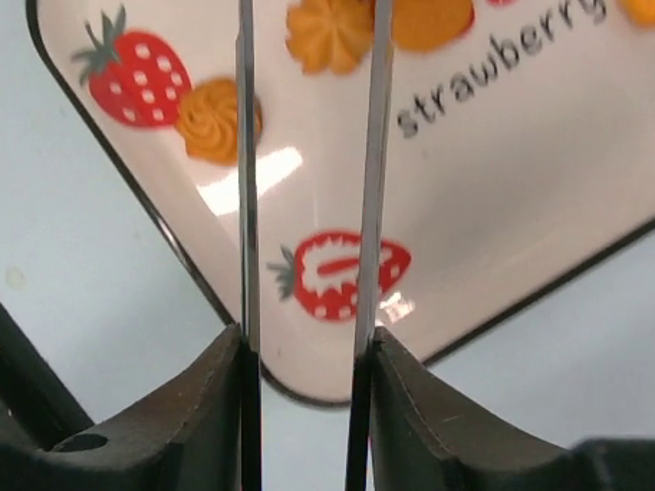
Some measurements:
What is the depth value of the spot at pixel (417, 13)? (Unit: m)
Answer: 0.262
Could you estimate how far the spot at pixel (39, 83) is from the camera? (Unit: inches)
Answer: 11.1
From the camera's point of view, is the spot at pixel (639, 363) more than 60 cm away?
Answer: No
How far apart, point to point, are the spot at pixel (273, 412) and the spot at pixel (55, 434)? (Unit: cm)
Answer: 13.1
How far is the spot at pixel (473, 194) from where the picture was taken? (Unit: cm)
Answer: 27.6
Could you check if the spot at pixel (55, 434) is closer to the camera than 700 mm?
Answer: Yes
